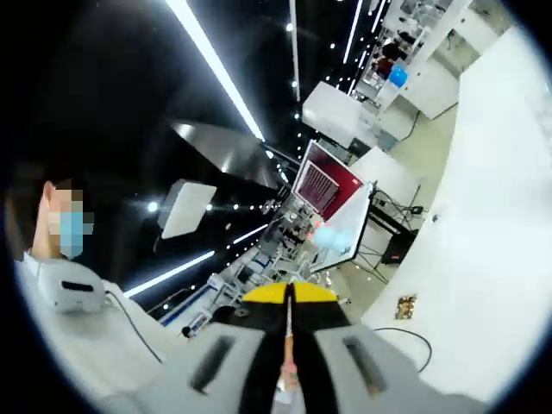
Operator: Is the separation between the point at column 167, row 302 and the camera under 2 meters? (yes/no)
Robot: No
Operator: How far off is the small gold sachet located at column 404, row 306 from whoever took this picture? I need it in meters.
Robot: Approximately 0.30 meters
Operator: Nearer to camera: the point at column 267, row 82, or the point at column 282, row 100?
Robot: The point at column 267, row 82
